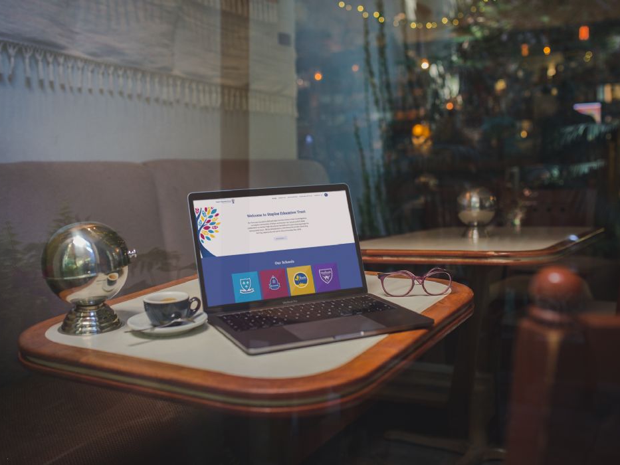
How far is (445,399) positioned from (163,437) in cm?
88

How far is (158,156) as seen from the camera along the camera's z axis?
6.37 feet

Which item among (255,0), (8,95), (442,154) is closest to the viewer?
(8,95)

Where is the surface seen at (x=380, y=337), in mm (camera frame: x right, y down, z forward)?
(93, 138, 768)

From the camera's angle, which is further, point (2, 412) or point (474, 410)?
point (474, 410)

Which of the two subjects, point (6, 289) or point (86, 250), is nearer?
point (86, 250)

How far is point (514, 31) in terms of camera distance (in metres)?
3.52

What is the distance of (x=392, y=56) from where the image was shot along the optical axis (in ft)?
11.4

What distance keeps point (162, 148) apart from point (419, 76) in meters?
2.10

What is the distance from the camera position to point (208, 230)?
980mm

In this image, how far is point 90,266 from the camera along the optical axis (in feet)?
2.85

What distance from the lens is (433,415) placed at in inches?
63.7

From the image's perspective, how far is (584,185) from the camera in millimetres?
3132

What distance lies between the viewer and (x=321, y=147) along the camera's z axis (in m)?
2.78

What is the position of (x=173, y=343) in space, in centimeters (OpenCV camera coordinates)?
(-18, 15, 78)

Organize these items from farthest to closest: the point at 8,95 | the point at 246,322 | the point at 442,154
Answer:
the point at 442,154 > the point at 8,95 > the point at 246,322

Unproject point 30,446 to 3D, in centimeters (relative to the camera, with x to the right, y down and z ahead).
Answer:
(-49, 38, 103)

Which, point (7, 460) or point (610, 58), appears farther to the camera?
point (610, 58)

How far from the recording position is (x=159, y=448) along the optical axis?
115 cm

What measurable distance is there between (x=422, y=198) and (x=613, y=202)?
96 cm

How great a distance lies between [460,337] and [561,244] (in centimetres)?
43

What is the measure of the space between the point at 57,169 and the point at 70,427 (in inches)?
26.0

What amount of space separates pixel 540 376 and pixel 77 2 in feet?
5.36
